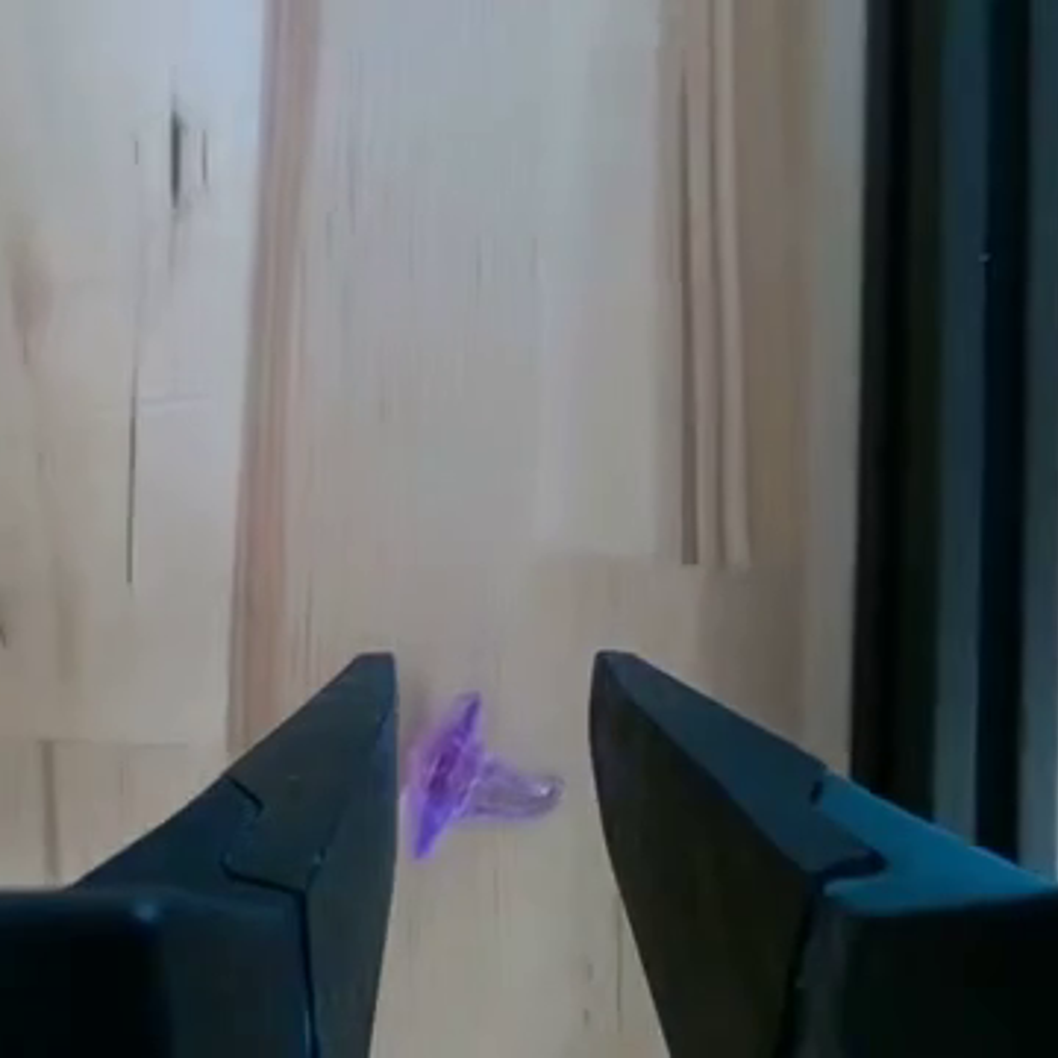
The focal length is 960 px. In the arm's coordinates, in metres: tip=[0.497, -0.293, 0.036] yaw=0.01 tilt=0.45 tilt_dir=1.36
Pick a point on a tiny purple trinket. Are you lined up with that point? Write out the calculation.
Tiny purple trinket: at (459, 789)
Going straight down, the gripper lands at: (465, 671)
Gap right in the picture ≈ 0.000 m
Gap up in the picture ≈ -0.018 m
Picture right, in the arm's axes = (cos(yaw), sin(yaw)) = (cos(0.01), sin(0.01)) = (1.000, 0.010)
Picture up, in the arm's axes = (-sin(yaw), cos(yaw)) = (-0.010, 1.000)
Move = gap right × picture right + gap up × picture up = 0.000 × (1.000, 0.010) + (-0.018) × (-0.010, 1.000) = (0.000, -0.018) m
Goal = tip + move = (0.497, -0.293) + (0.000, -0.018) = (0.497, -0.311) m
Length of the move = √(0.000² + (-0.018)²) = 0.018 m
Lined up (within 0.02 m)? 0.018 < 0.02, so yes
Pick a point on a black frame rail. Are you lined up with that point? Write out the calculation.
Black frame rail: at (959, 412)
Going straight down, the gripper lands at: (465, 671)
Gap right in the picture ≈ 0.074 m
Gap up in the picture ≈ 0.038 m
Picture right, in the arm's axes = (cos(yaw), sin(yaw)) = (cos(0.01), sin(0.01)) = (1.000, 0.010)
Picture up, in the arm's axes = (-sin(yaw), cos(yaw)) = (-0.010, 1.000)
Move = gap right × picture right + gap up × picture up = 0.074 × (1.000, 0.010) + 0.038 × (-0.010, 1.000) = (0.074, 0.039) m
Goal = tip + move = (0.497, -0.293) + (0.074, 0.039) = (0.571, -0.254) m
Length of the move = √(0.074² + 0.039²) = 0.084 m
Lined up (within 0.02 m)? 0.084 ≥ 0.02, so no
